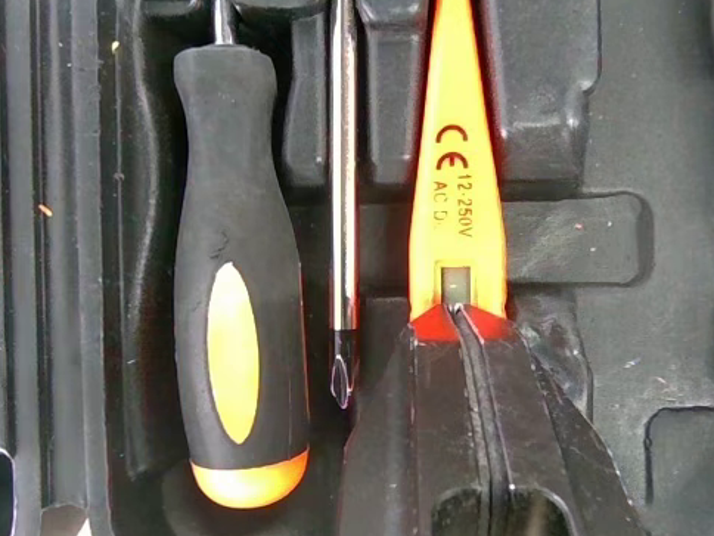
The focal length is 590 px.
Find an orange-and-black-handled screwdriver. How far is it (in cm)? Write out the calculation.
Pixel: (238, 340)
Endpoints: (180, 226), (289, 221)
Size in the image = √((289 - 180)² + (226 - 221)²) = 109 px
Actual size ≈ 2.0 cm
Distance = focal length · actual size / size in the image = 590 · 2.0 / 109 = 10.8 cm
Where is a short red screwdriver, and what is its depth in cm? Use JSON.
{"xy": [452, 161], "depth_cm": 10.6}
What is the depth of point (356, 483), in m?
0.06
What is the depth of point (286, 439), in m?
0.11
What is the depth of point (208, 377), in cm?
10.2
